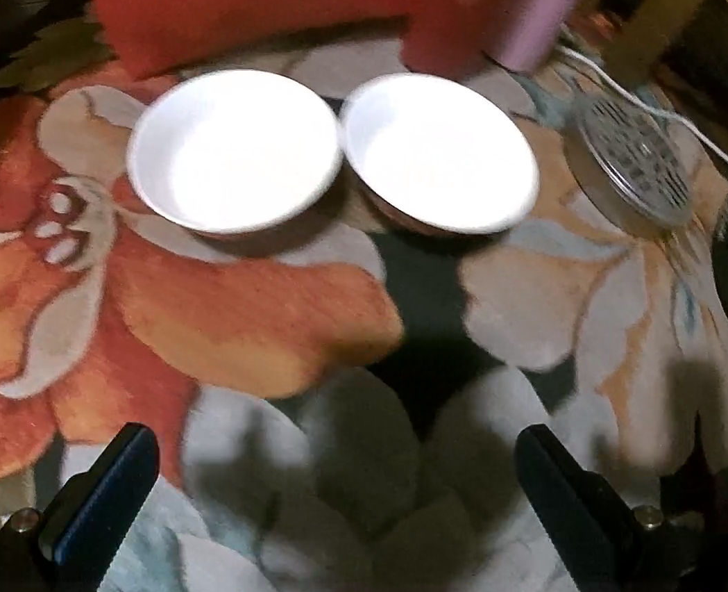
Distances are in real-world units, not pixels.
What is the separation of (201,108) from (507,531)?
0.297 metres

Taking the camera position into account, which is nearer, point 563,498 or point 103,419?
point 563,498

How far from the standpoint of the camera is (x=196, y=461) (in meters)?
0.187

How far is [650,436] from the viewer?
240 mm

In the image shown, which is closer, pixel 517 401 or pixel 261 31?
pixel 517 401

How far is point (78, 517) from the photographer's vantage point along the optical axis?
62mm

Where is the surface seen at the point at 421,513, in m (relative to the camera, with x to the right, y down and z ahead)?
(0.031, 0.112, 0.199)

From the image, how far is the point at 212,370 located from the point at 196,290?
0.045 metres

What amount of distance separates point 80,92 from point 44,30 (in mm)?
146

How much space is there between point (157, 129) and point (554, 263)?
0.262 m

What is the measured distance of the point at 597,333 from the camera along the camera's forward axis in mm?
259

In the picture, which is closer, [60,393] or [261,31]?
[60,393]

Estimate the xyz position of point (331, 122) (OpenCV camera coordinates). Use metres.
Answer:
(-0.017, -0.093, 0.215)

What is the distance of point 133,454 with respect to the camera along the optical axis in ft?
0.290

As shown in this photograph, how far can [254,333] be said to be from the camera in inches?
8.52

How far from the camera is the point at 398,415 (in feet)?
0.708

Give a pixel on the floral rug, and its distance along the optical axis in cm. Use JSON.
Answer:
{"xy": [218, 316], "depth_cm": 21.6}

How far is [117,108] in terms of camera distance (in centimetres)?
25.3
